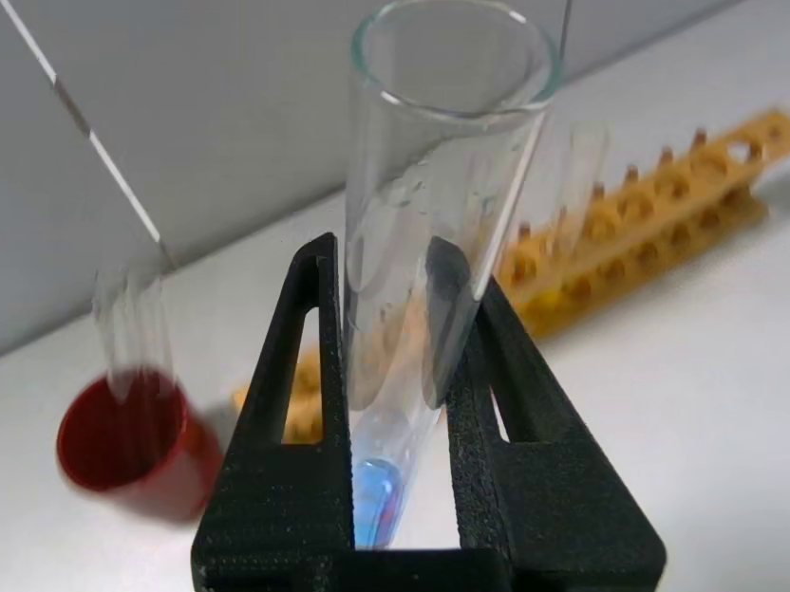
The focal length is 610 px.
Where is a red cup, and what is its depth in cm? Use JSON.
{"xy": [137, 449], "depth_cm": 40.8}
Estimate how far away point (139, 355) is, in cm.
49.6
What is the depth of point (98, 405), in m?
0.383
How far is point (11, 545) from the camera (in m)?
0.424
